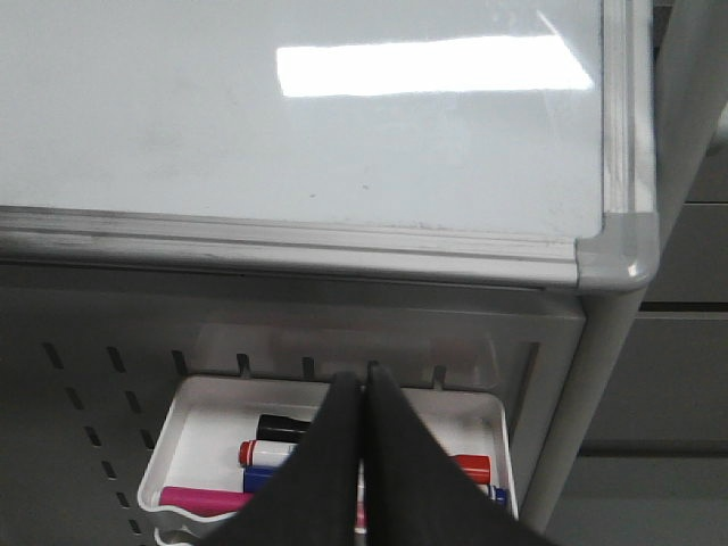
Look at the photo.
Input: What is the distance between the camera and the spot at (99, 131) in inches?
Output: Roughly 9.3 in.
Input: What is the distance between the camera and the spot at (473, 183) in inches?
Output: Roughly 8.9 in.
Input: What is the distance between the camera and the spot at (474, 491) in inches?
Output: Roughly 2.8 in.
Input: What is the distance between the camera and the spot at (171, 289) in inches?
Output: Roughly 11.4 in.
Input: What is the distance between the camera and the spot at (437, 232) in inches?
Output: Roughly 8.8 in.
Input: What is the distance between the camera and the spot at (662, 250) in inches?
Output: Roughly 9.1 in.
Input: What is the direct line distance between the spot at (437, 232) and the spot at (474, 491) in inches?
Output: About 6.2 in.
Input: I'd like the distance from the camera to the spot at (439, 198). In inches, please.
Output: About 8.9 in from the camera.
